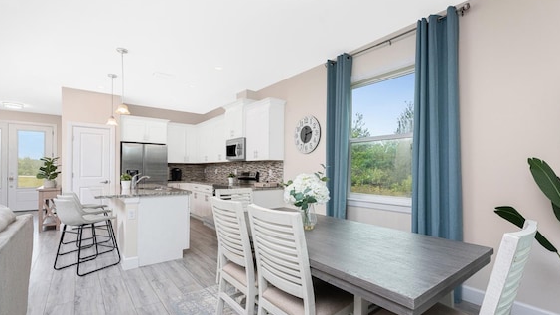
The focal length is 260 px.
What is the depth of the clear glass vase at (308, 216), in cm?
202.0
